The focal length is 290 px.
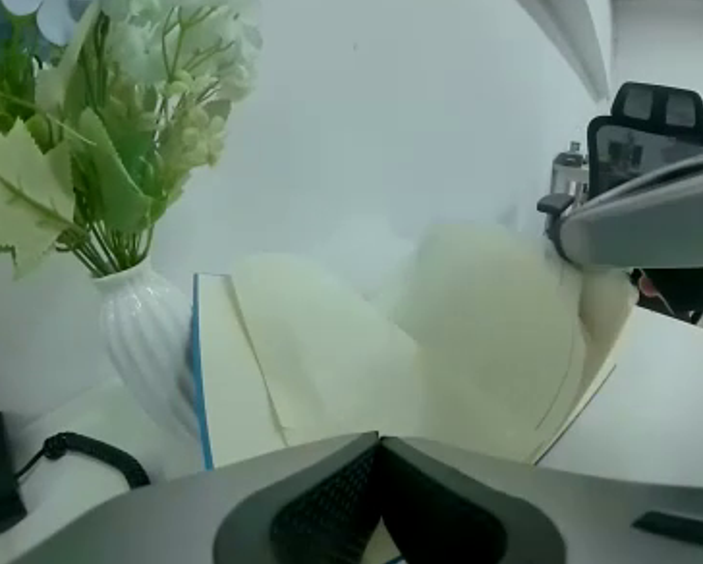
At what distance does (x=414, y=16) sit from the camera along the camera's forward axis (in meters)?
0.352

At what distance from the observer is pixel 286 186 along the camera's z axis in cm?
31.6

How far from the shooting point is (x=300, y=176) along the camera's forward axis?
324 millimetres

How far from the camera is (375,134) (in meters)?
0.382

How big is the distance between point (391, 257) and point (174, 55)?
41.4 cm

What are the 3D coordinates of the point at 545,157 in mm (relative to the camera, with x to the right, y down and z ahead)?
(826, -547, 1043)

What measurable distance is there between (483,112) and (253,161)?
0.567 m

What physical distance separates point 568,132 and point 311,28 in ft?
5.949

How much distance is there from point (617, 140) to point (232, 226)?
1221mm

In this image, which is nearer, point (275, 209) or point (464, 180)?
point (275, 209)

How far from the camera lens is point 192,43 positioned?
0.097 metres

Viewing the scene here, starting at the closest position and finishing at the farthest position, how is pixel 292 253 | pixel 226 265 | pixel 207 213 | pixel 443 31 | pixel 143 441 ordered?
1. pixel 143 441
2. pixel 207 213
3. pixel 226 265
4. pixel 292 253
5. pixel 443 31

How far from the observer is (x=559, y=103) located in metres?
1.052

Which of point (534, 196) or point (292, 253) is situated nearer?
point (292, 253)

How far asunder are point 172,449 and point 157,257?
16.2 centimetres

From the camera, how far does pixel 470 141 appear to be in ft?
1.854

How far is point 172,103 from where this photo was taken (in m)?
0.107

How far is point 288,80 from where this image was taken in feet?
0.902

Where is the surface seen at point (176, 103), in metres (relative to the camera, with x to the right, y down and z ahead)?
(-0.077, -0.077, 0.107)

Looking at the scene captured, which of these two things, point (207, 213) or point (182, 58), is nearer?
point (182, 58)

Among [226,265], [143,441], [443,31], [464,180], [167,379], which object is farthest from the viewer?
[464,180]

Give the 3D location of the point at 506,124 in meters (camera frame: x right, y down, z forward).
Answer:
(0.421, -0.440, 0.681)

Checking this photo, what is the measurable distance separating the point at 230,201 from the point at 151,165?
0.558 ft
